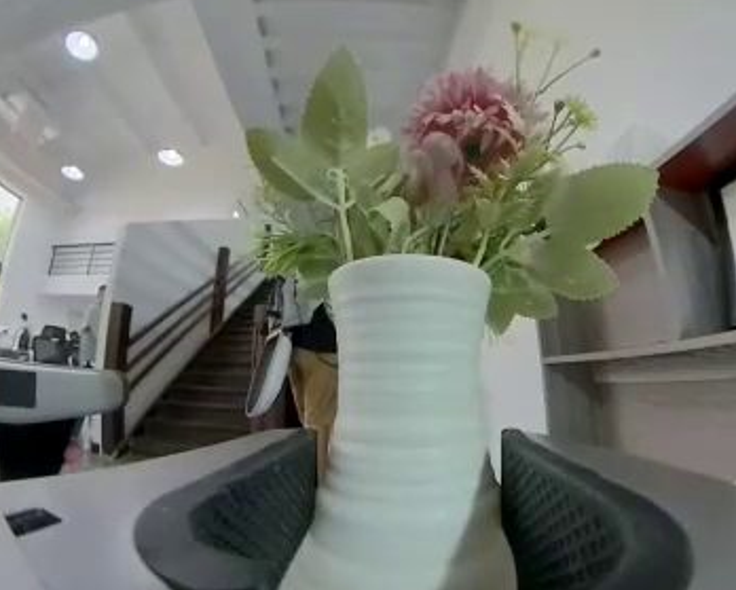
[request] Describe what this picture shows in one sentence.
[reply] A pale ribbed vase holding a pink flower and green leaves stands between two dark gripper fingers, with a person, a staircase and shelves in the room behind it.
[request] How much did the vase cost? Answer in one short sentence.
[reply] The photo can't show what the vase cost.
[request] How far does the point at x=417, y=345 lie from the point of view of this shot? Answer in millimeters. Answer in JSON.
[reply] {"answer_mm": 86}
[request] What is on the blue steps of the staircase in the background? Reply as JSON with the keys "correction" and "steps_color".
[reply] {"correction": "The steps are not blue; they look dark brown.", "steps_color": "dark brown"}
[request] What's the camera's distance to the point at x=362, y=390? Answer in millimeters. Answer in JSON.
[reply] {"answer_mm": 89}
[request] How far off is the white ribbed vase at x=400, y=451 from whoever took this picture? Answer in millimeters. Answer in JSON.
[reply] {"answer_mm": 81}
